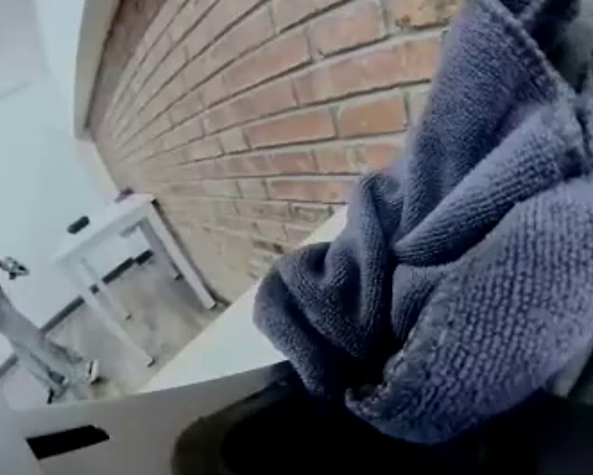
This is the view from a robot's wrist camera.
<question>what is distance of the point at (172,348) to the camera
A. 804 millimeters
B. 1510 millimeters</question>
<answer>B. 1510 millimeters</answer>
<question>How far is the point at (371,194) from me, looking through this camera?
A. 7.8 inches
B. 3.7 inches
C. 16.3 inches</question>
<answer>B. 3.7 inches</answer>
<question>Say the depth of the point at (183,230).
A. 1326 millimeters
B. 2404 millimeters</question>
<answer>A. 1326 millimeters</answer>
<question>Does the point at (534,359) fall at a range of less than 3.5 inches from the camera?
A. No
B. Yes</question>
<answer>B. Yes</answer>
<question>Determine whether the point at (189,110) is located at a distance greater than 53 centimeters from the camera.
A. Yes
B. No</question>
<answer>A. Yes</answer>
